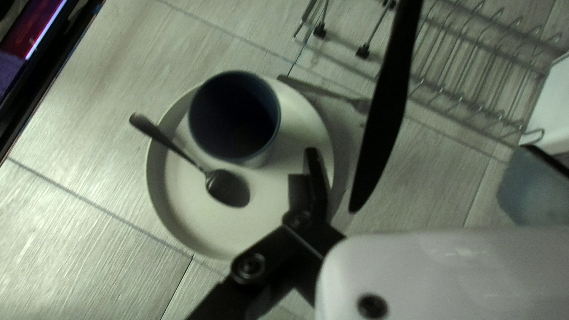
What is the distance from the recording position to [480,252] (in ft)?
0.256

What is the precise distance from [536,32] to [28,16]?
0.755 m

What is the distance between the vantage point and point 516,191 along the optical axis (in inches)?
5.53

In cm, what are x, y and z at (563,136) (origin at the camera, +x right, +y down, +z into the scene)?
(32.7, -2.6, 37.0)

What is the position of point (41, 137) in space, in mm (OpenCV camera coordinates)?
(-341, -30, 456)

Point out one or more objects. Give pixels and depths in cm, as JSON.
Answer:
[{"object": "blade", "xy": [385, 106], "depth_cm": 16.3}]

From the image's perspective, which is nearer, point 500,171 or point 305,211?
point 305,211

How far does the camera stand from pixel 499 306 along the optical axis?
0.066 meters

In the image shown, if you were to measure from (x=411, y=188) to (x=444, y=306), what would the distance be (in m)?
0.398

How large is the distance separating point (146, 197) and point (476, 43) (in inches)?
20.59

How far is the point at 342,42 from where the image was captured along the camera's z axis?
0.474 metres

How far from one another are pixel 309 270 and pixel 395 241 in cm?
4.0

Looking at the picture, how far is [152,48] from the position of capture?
0.477 meters

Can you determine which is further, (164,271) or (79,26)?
(79,26)

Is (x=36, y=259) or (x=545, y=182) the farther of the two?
(x=36, y=259)

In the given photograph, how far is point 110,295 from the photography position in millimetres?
419

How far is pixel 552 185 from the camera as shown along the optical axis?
12.3 centimetres

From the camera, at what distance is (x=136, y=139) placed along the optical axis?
454 mm
